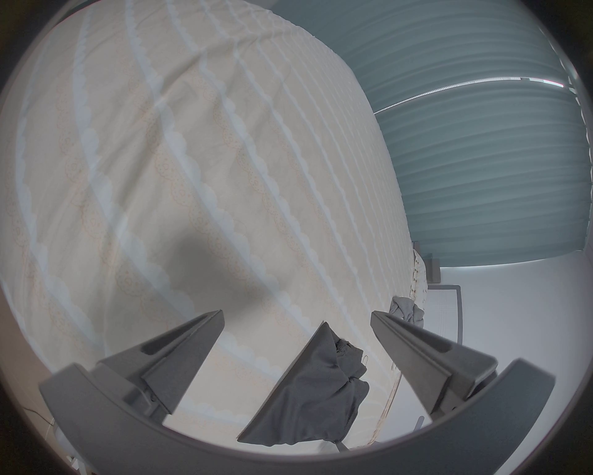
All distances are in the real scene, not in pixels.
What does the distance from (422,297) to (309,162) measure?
1.259 m

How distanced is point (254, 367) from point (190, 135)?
0.250m

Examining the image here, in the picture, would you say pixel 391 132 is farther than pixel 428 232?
No

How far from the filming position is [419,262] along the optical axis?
3.801 ft

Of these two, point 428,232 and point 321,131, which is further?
point 428,232

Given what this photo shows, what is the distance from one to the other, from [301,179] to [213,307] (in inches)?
7.82

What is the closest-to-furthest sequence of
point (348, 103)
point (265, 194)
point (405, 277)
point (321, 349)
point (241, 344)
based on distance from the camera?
point (241, 344), point (265, 194), point (321, 349), point (348, 103), point (405, 277)

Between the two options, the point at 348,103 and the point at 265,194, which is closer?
the point at 265,194

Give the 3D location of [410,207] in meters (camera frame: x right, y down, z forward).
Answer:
(1.102, -0.294, 1.336)

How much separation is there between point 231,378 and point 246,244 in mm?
142

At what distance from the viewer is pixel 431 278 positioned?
1310mm

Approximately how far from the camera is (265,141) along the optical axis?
18.4cm

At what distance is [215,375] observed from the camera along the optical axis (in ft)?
0.376

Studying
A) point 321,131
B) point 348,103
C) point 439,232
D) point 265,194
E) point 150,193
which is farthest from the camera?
point 439,232

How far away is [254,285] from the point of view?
0.162 metres

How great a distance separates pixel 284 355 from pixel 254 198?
0.643 feet

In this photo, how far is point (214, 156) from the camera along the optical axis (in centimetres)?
13.8

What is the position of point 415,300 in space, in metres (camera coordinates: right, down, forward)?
(0.829, 0.436, 0.909)

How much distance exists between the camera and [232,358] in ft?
0.432

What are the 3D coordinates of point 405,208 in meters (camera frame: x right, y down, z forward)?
(1.073, -0.282, 1.369)

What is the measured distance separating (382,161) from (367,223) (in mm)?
502

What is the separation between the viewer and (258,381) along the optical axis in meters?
0.145

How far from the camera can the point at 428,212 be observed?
4.093ft
